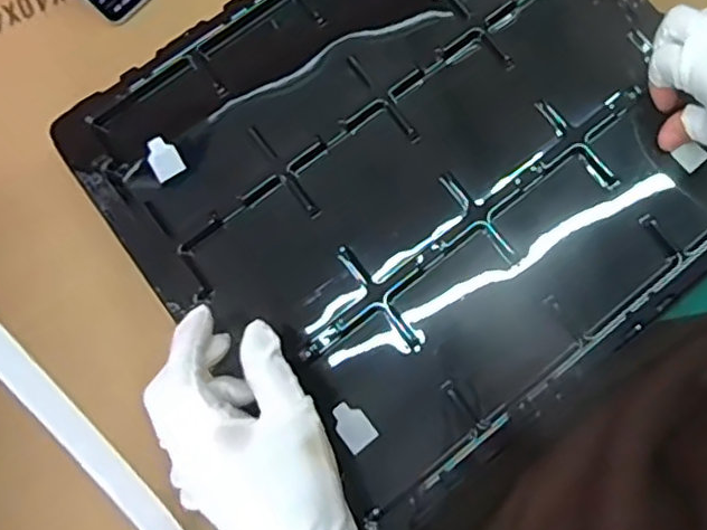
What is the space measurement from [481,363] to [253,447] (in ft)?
0.470

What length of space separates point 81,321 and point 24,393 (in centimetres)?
9.7

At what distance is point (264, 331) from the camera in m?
0.413

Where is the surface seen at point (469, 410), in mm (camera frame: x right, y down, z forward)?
(74, 87, 428)

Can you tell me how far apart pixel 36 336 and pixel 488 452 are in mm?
316

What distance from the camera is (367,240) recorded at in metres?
0.463

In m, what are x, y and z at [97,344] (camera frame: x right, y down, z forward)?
(-0.173, 0.051, 0.523)

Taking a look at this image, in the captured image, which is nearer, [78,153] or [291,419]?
[291,419]

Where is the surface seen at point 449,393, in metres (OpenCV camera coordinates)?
(0.062, 0.077, 0.432)

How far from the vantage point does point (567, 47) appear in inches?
17.73

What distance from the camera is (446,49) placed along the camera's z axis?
45.4 centimetres

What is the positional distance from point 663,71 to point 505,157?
0.122m

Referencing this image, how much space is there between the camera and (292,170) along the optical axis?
0.458m

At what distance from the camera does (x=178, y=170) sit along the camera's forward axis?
0.474 metres

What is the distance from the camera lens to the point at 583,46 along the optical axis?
0.446 metres

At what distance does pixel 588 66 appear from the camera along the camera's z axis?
1.464 ft

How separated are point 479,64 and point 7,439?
428 mm

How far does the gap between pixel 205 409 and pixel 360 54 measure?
24.4 cm

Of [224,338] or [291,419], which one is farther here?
[224,338]

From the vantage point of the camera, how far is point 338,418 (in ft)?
1.454
